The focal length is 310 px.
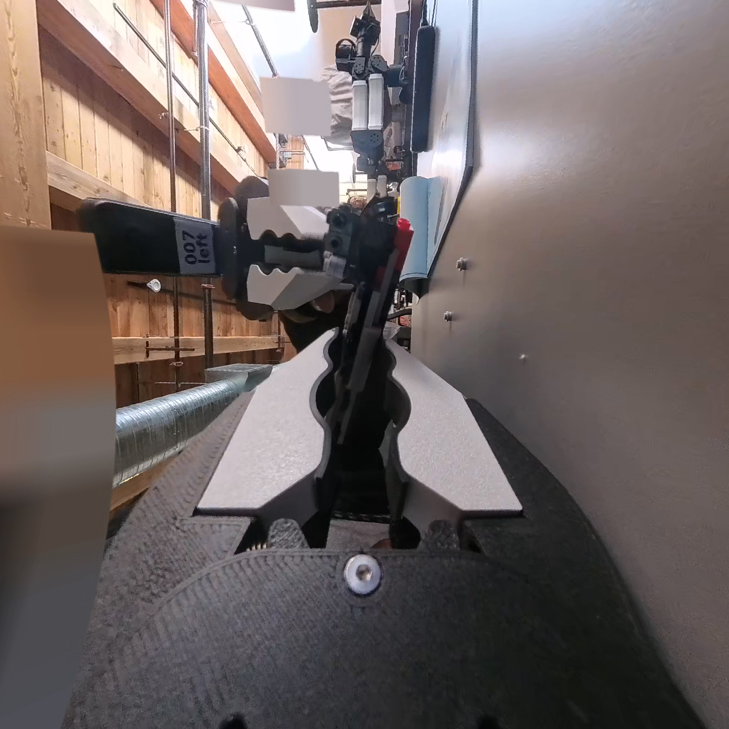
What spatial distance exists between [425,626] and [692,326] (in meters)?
0.060

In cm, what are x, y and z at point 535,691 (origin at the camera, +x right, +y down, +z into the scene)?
(2.2, 4.3, 4.0)

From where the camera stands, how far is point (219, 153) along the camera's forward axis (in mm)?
3915

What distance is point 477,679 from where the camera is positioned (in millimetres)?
41

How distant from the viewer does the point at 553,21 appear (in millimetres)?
91

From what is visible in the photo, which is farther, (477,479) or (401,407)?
(401,407)

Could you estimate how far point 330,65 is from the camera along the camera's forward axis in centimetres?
422.3

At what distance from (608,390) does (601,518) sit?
2.7 centimetres

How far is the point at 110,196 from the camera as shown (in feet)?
8.052

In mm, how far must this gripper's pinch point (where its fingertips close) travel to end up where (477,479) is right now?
96

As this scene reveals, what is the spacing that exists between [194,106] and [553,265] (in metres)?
5.440

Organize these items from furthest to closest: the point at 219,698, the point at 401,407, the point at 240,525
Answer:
the point at 401,407
the point at 240,525
the point at 219,698

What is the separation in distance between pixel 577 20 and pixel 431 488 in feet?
0.408

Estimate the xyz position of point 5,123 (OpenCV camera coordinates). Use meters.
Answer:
(-1.752, -1.178, 1.493)

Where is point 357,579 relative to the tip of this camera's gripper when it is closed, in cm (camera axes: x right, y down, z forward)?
(0.0, 5.2, -10.0)

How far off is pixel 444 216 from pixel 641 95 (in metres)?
0.218

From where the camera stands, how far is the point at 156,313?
3407mm

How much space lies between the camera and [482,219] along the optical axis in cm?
15.8

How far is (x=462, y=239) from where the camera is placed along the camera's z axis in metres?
0.201

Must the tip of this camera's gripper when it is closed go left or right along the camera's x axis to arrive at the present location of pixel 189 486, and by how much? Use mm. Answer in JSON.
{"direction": "left", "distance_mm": 37}

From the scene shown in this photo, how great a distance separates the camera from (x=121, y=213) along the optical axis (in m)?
0.193

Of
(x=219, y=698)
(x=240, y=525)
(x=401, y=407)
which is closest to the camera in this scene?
(x=219, y=698)

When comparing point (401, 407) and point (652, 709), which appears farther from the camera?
point (401, 407)

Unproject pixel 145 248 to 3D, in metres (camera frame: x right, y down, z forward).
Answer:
(-0.150, -0.079, 0.209)

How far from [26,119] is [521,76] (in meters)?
2.584

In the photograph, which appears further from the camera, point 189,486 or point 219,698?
point 189,486
